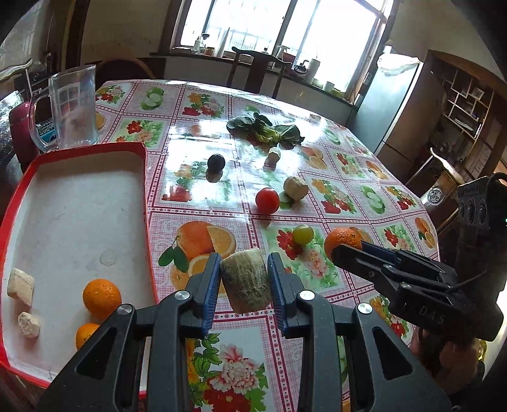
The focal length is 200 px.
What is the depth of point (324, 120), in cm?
57.6
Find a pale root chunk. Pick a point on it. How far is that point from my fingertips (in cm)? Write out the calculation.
Where the fingertips would meet: pixel (243, 259), depth ≈ 13.1 cm
Pale root chunk: pixel (245, 279), depth ≈ 10.2 cm
Ahead = object depth - fingertip depth = 10.2 - 13.1 = -2.9 cm
Right of the fingertips ≈ 0.1 cm
Down from the fingertips ≈ 0.4 cm
Straight-line distance = √(ahead² + right² + down²) = √((-2.9)² + 0.1² + 0.4²) = 2.9 cm
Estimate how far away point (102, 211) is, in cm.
18.6
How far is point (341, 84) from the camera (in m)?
1.438
